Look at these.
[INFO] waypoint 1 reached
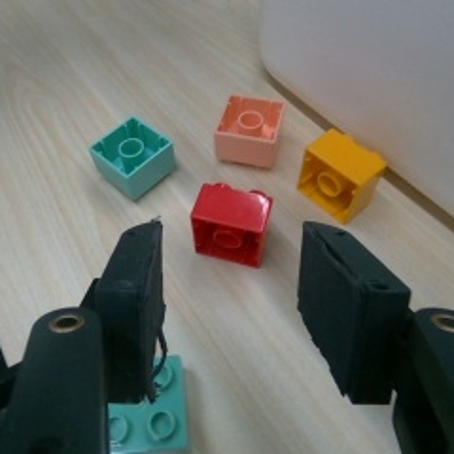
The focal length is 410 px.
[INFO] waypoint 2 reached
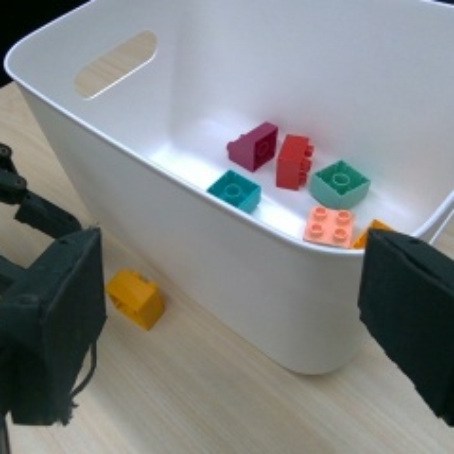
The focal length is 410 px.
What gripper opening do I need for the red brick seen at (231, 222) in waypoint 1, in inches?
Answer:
1.3
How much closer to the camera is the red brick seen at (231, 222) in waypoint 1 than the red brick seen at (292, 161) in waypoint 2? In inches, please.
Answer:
5.9
